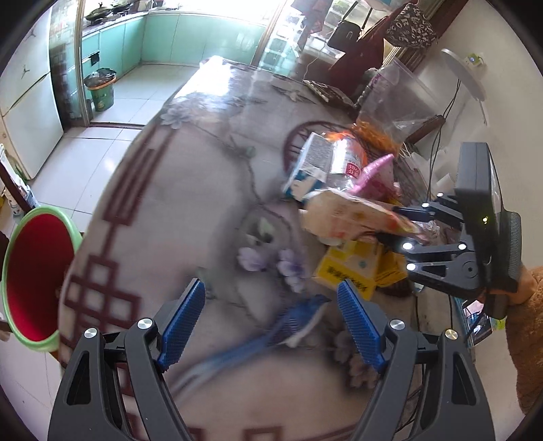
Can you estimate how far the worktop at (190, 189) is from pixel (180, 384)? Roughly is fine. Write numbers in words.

two hundred twenty millimetres

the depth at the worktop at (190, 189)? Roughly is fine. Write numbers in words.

two hundred forty-two millimetres

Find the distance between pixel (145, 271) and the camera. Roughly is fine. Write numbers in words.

one hundred eighty-one millimetres

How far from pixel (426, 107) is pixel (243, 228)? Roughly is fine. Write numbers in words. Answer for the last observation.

five hundred eighty-two millimetres

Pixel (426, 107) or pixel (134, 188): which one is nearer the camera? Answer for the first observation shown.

pixel (134, 188)

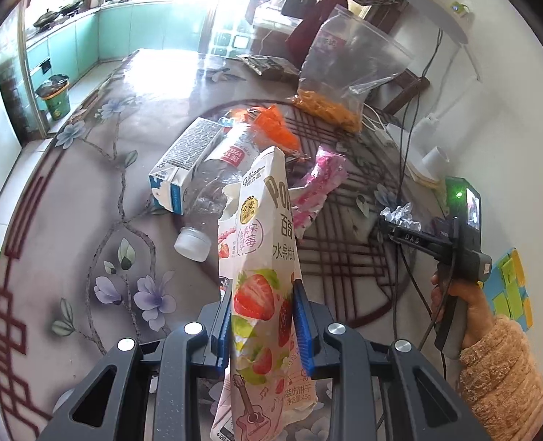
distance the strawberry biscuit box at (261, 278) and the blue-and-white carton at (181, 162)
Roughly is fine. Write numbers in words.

one hundred sixty-five millimetres

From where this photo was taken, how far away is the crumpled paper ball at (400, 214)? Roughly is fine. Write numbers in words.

three hundred four millimetres

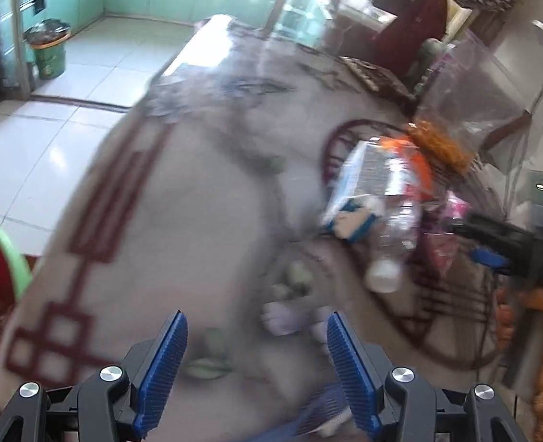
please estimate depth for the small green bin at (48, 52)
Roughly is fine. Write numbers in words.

one thousand one hundred forty millimetres

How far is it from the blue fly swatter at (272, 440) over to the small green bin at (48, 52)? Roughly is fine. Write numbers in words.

one thousand nine hundred eighty-five millimetres

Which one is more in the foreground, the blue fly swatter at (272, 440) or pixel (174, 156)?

the blue fly swatter at (272, 440)

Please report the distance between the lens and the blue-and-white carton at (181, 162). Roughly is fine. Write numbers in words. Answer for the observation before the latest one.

two hundred five millimetres

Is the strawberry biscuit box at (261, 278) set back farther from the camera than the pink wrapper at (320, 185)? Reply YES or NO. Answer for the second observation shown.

NO

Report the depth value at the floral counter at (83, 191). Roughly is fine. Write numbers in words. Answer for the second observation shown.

two hundred three millimetres

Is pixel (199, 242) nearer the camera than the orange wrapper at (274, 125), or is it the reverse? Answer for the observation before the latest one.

pixel (199, 242)

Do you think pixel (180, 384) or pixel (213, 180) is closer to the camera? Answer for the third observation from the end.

pixel (180, 384)

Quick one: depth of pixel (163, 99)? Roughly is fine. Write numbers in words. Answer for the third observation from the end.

one thousand three hundred eighty-seven millimetres

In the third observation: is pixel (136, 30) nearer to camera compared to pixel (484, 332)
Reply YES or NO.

NO

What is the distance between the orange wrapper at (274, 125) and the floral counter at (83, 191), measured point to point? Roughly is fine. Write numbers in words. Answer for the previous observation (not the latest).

two hundred sixty-three millimetres

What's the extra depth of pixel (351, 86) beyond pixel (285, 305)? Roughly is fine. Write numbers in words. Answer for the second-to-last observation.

two hundred ninety-eight millimetres

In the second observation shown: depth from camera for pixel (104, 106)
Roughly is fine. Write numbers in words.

two hundred seventy-eight millimetres

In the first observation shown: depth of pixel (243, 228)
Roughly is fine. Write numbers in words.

two hundred forty-three millimetres

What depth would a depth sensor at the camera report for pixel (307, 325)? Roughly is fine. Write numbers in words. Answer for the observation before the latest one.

eighty-one millimetres

